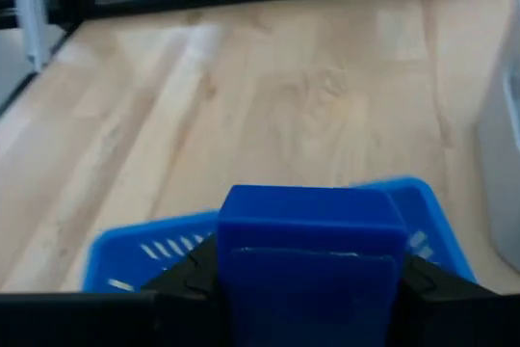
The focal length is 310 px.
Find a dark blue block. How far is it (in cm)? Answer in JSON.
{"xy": [312, 240], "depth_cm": 6.0}
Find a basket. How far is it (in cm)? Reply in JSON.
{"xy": [135, 251], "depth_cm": 14.8}
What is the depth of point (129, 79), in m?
0.325
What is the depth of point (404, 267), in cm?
6.6
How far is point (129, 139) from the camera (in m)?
0.271
